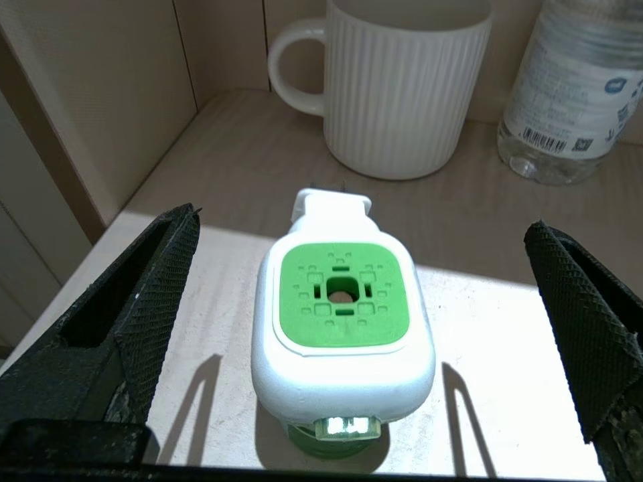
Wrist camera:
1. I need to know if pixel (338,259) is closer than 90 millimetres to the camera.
no
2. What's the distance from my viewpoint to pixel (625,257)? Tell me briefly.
The distance from the camera to pixel (625,257) is 254 millimetres.
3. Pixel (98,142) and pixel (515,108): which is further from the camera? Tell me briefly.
For pixel (98,142) versus pixel (515,108), the deeper object is pixel (515,108).
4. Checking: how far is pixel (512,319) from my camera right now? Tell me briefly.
The distance from the camera to pixel (512,319) is 226 millimetres.
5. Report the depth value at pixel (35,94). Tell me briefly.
The camera's distance to pixel (35,94) comes out to 188 millimetres.
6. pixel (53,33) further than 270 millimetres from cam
no
